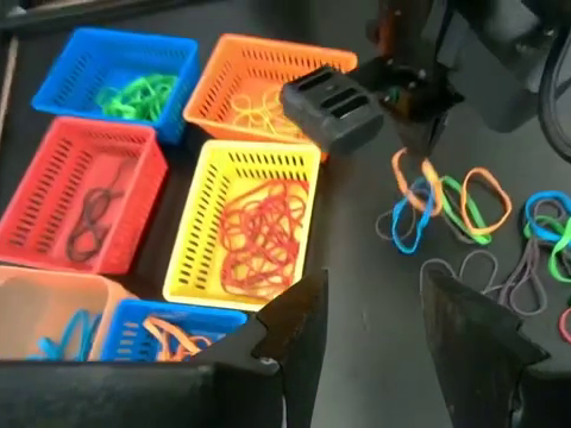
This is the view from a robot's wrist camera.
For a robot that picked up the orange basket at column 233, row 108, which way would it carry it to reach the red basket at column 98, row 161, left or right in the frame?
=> left
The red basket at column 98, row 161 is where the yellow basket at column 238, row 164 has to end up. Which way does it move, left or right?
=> left
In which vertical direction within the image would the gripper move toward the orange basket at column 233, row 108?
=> up
